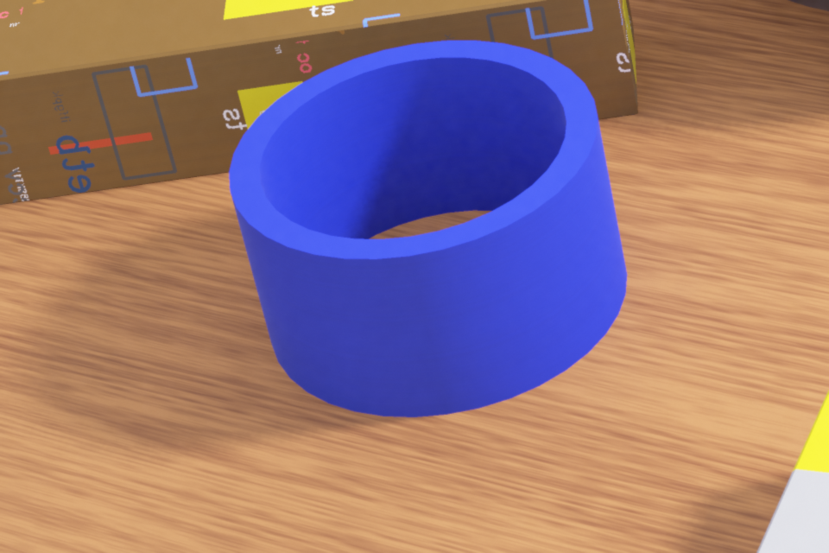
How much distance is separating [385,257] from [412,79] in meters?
0.083

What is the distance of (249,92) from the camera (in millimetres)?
873

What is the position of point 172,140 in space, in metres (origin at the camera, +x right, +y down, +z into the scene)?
(-0.065, -0.037, 0.883)

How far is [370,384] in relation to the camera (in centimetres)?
78.7

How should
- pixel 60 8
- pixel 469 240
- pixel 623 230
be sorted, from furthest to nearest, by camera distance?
pixel 60 8
pixel 623 230
pixel 469 240

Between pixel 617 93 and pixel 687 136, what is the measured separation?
2.3 centimetres

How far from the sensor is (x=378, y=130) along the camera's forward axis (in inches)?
32.98

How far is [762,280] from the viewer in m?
0.807

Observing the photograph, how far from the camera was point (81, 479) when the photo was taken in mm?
795

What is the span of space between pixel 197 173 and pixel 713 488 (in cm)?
20.5

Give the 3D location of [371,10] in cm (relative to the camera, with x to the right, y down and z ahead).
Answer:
(-1.1, -7.0, 86.4)

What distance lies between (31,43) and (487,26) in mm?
125

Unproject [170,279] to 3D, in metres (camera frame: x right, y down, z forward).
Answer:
(-0.064, 0.001, 0.855)

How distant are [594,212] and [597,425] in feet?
0.171

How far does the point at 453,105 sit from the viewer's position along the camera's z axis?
2.738ft

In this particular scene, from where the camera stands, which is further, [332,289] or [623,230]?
[623,230]

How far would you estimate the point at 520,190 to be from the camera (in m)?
0.844

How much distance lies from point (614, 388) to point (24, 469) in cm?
14.6

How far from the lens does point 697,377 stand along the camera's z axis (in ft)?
2.565

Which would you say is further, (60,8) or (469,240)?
(60,8)

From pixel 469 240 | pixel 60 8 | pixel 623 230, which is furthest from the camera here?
pixel 60 8

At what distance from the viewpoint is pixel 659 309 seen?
80.6 cm
